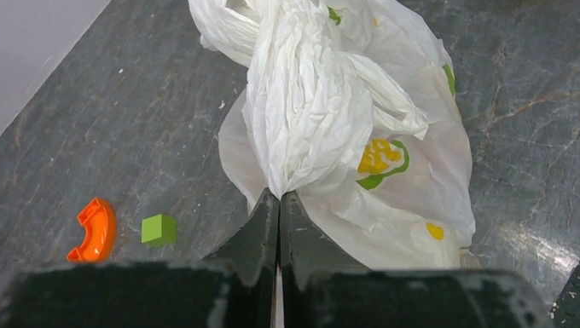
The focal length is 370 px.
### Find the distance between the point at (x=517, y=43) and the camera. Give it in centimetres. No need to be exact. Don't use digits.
thirty-two centimetres

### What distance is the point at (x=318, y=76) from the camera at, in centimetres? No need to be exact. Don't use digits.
fourteen centimetres

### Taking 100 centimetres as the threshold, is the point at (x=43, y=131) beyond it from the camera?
no

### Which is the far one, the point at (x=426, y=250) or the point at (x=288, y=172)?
the point at (x=426, y=250)

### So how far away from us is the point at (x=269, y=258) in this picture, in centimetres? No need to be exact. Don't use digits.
eight centimetres

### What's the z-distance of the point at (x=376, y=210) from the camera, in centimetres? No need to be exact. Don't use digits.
seventeen centimetres

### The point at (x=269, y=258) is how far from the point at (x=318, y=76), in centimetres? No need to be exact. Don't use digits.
eight centimetres

